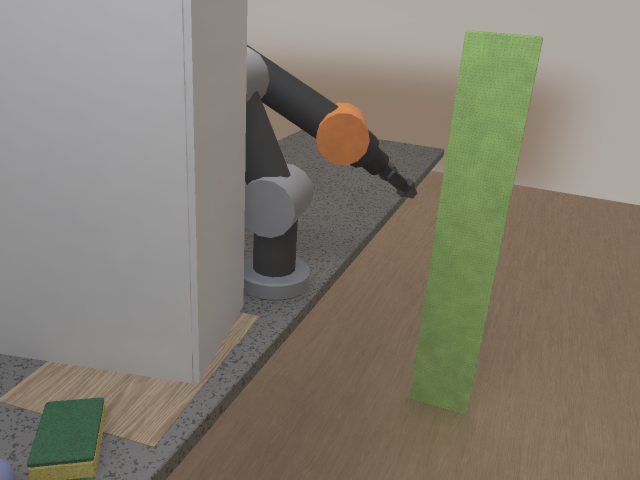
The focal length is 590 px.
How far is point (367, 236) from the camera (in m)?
1.38
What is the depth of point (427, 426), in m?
2.12
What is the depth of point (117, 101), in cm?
68.9
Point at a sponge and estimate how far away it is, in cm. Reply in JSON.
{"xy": [68, 440], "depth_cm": 67.7}
